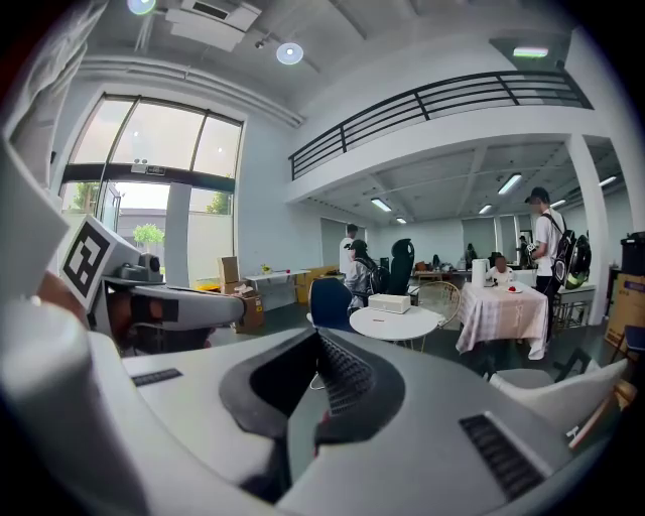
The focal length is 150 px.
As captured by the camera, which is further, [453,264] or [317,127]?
[453,264]

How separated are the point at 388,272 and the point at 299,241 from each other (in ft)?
8.669

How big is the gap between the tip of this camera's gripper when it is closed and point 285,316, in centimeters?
277.6

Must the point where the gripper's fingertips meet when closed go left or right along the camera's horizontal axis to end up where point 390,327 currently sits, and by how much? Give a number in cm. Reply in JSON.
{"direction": "right", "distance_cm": 35.5}

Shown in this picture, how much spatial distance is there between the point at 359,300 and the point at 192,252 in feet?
9.784

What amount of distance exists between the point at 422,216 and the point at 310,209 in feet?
14.587

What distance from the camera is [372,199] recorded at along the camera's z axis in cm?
335.2

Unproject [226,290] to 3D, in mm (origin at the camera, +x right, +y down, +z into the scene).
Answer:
(-1516, 553, 2168)

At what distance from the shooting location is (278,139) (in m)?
3.363

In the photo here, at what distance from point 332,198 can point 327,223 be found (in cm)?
80.4

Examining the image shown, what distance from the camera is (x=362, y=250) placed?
171.5cm

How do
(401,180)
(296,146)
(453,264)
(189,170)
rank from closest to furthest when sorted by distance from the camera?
(189,170) → (401,180) → (296,146) → (453,264)

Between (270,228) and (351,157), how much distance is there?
213.8 centimetres

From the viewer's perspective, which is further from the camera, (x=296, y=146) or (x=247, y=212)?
(x=296, y=146)

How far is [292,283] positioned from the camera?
3.340 metres

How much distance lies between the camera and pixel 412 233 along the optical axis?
226.84 inches

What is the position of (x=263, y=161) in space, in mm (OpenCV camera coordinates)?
(-1341, -2195, 3080)

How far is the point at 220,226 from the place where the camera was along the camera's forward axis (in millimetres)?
2736

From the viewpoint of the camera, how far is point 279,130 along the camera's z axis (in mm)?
3385

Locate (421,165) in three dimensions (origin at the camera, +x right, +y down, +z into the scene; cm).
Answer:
(189.8, -171.0, 231.9)

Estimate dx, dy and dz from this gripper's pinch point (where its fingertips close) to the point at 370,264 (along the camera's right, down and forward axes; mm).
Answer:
(553, 41, 1540)

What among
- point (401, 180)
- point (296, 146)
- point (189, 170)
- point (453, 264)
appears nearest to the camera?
point (189, 170)

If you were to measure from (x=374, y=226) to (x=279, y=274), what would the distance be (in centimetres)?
485.0

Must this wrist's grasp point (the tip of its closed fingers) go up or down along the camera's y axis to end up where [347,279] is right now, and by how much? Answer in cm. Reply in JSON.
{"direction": "down", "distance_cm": 20.8}

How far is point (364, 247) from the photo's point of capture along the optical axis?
1719 mm

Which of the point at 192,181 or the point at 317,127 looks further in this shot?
the point at 317,127

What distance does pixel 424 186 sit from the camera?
3.142 m
